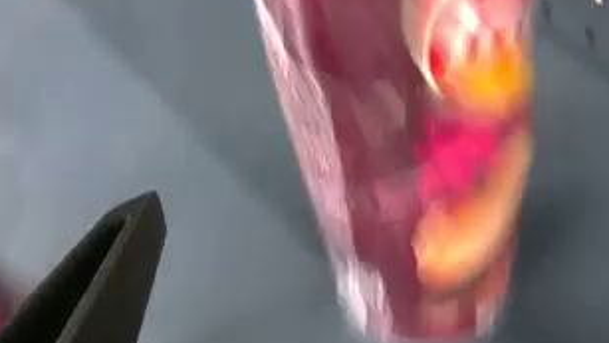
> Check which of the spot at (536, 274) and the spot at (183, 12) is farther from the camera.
The spot at (183, 12)
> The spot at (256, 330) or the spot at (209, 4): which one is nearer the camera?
The spot at (256, 330)
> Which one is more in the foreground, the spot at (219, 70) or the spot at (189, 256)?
The spot at (189, 256)
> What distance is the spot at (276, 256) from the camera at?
25.7 cm
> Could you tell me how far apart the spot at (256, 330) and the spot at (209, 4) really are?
18.8 cm
